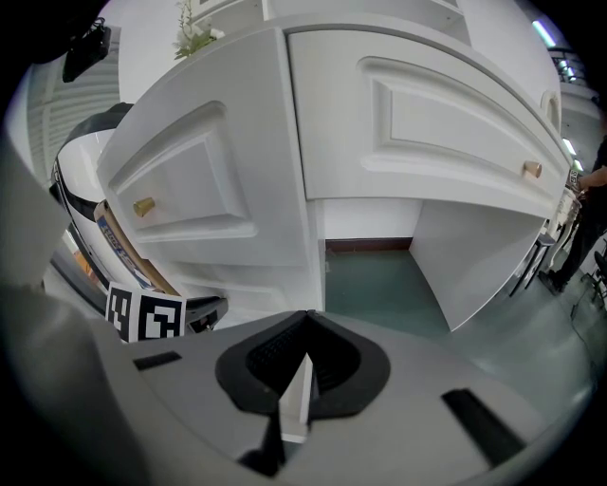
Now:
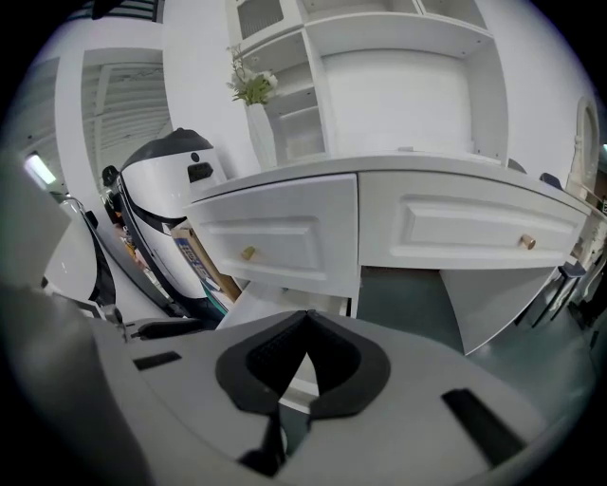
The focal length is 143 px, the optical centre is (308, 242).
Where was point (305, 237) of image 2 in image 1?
[208, 149]
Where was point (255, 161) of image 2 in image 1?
hidden
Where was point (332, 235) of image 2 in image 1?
[250, 133]
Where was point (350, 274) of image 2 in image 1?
[294, 216]
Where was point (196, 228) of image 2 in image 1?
[107, 193]
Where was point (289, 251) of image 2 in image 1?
[192, 186]
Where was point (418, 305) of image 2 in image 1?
[391, 285]
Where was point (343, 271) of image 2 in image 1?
[282, 212]
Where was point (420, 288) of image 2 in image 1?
[391, 268]
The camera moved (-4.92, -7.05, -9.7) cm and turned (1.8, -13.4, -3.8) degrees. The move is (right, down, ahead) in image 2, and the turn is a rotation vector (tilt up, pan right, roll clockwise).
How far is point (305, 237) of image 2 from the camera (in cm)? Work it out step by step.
Same point in image 1: (208, 149)
Lens distortion: too large to triangulate
Depth ≈ 20.6 cm
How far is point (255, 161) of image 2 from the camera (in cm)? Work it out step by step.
Same point in image 1: hidden, so can't triangulate
Depth ≈ 79.4 cm
